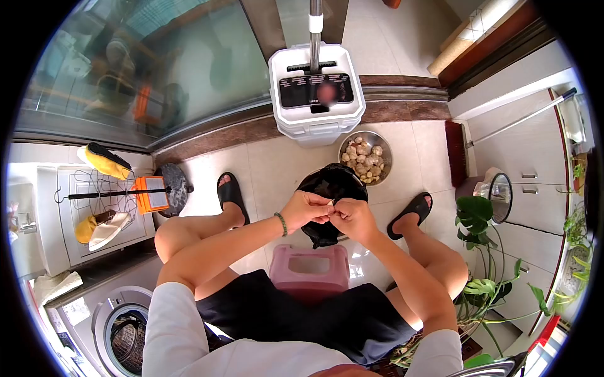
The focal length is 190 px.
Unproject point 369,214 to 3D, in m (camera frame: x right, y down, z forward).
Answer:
(0.135, 0.040, 0.381)

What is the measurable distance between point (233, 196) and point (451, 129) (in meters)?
1.147

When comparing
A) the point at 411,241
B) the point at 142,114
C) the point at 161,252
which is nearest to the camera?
the point at 161,252

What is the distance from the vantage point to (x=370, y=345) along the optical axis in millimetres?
347

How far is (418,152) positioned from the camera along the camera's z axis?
805mm

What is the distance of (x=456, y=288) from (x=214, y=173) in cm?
103.6

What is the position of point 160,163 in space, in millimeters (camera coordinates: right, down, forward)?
(-808, -184, 857)

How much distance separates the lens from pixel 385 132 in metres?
0.792

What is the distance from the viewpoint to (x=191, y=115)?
0.822 m

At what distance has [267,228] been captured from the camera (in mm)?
371

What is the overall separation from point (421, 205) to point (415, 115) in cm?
44.9

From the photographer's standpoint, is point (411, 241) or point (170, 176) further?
point (170, 176)

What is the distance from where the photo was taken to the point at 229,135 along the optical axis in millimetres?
835

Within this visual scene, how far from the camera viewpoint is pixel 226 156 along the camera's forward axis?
867 millimetres

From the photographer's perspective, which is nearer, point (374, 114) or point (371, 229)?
point (371, 229)

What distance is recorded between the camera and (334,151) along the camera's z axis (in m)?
0.804

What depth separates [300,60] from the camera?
0.381 metres

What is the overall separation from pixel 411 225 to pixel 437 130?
0.545m

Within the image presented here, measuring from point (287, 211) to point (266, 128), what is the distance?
55.5 centimetres

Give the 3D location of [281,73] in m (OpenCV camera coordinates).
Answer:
(-0.052, -0.283, 0.381)

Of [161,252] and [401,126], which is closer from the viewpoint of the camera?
[161,252]

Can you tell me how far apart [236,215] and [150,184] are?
0.497 m

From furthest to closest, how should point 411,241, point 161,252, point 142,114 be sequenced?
point 142,114, point 411,241, point 161,252
